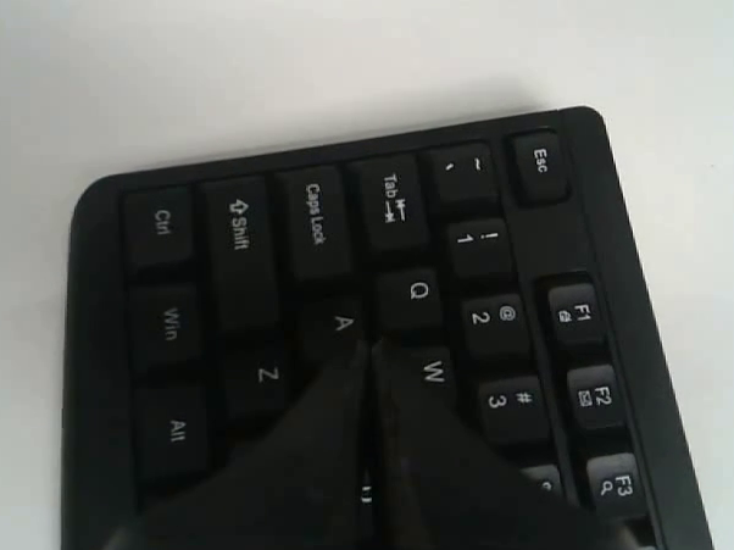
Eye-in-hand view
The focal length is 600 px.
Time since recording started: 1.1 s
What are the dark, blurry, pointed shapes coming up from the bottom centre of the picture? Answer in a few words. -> The gripper's fingers
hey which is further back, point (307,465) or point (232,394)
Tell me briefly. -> It would be point (232,394).
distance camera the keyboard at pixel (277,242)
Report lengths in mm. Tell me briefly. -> About 142 mm from the camera.
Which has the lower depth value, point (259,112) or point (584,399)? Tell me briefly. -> Point (584,399) is closer to the camera.
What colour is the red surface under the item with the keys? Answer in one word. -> White
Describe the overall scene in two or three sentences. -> A black computer keyboard with pale lettering lies rotated on a plain white surface, so its labels read sideways. Dark gripper fingers reach in from the bottom of the view and cover some of the keys.
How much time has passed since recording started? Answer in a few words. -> 1.1 seconds
